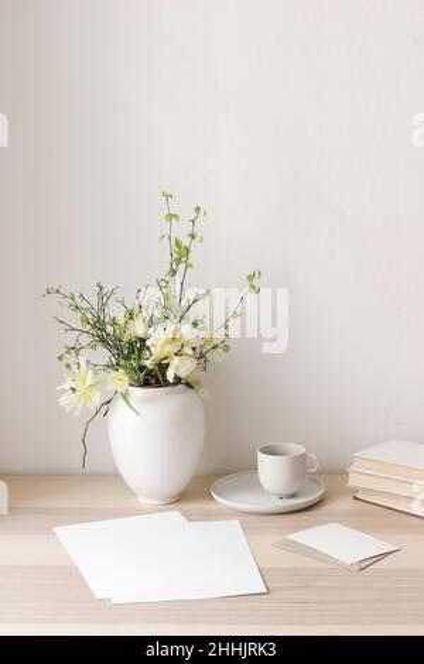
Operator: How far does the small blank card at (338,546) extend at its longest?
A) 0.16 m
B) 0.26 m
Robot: A)
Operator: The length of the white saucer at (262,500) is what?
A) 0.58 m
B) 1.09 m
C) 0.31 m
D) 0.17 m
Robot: D)
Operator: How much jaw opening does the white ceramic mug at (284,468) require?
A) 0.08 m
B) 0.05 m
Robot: A)
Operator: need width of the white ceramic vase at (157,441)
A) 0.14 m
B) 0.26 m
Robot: A)
